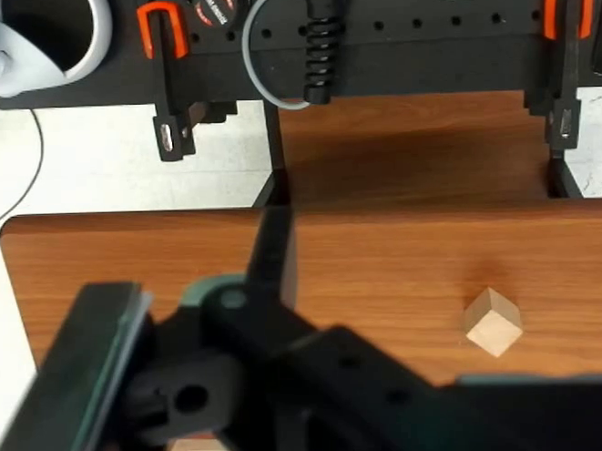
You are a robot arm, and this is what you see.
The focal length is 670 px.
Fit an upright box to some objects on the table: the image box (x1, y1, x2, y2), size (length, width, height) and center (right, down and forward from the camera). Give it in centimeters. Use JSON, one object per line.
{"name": "wooden cube", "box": [464, 288, 523, 357], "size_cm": [3.5, 3.3, 3.0], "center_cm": [13.6, 6.6, 47.4]}

